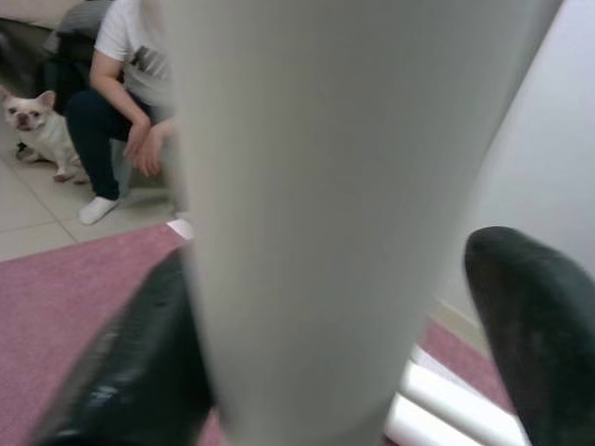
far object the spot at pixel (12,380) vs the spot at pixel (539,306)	the spot at pixel (12,380)
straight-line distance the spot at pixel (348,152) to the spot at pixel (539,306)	43 millimetres
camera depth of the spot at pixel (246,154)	52 millimetres
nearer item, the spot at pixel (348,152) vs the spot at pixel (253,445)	the spot at pixel (348,152)
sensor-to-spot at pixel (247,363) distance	62 millimetres
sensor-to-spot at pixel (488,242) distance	85 millimetres
